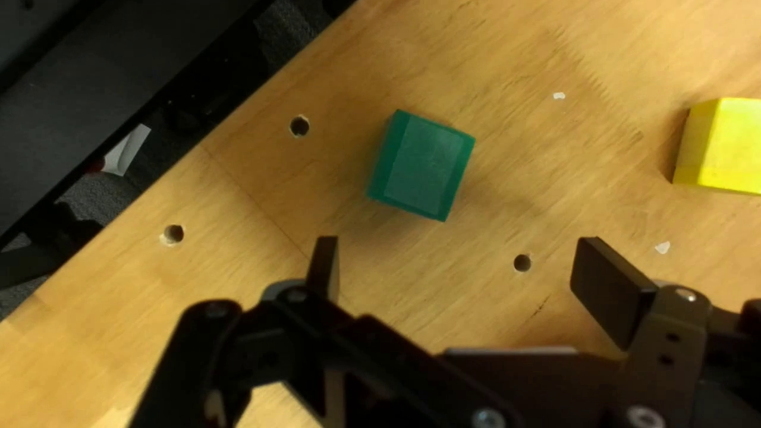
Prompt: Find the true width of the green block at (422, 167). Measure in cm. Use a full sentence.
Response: The real-world width of the green block at (422, 167) is close to 4.0 cm.

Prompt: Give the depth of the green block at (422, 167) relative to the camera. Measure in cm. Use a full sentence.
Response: The distance between the lens and the green block at (422, 167) is 19.1 cm.

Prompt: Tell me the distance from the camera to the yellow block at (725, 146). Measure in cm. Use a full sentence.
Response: The yellow block at (725, 146) sits 19.8 cm from the camera.

